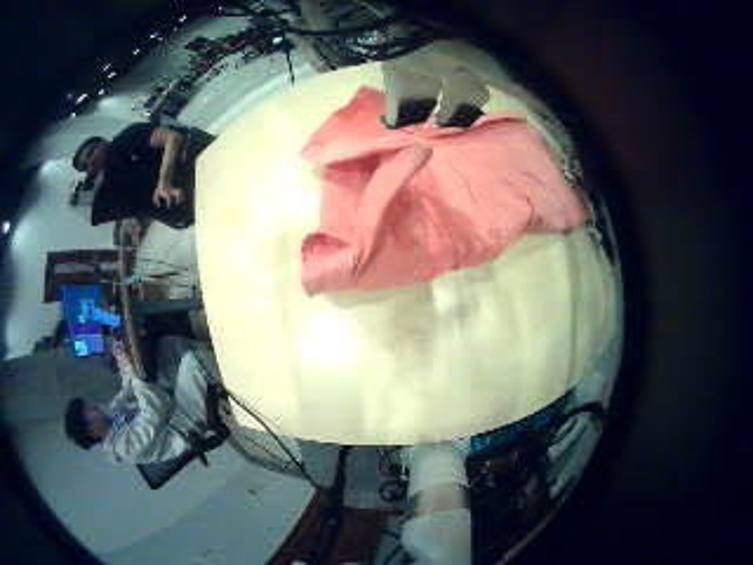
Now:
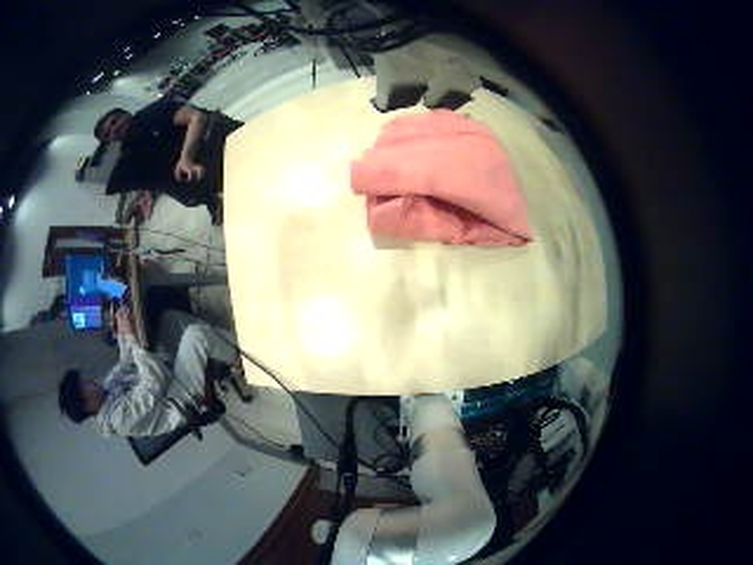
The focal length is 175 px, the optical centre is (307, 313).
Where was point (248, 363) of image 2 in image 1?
[234, 405]
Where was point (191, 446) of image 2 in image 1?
[198, 469]
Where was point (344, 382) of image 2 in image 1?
[335, 431]
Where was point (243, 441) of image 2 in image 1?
[252, 459]
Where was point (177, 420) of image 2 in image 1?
[181, 446]
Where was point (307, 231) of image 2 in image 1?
[279, 262]
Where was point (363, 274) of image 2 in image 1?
[348, 312]
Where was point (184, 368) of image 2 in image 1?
[185, 395]
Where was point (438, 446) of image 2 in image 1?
[434, 504]
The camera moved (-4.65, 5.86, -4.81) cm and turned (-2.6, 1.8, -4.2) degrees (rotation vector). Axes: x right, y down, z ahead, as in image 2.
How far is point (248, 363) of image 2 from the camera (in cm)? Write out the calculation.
In image 1: (234, 405)
Lens distortion: too large to triangulate
Depth by eye ≈ 41.9 cm
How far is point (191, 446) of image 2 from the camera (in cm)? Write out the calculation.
In image 1: (198, 469)
Lens distortion: too large to triangulate
Depth by eye ≈ 130.7 cm
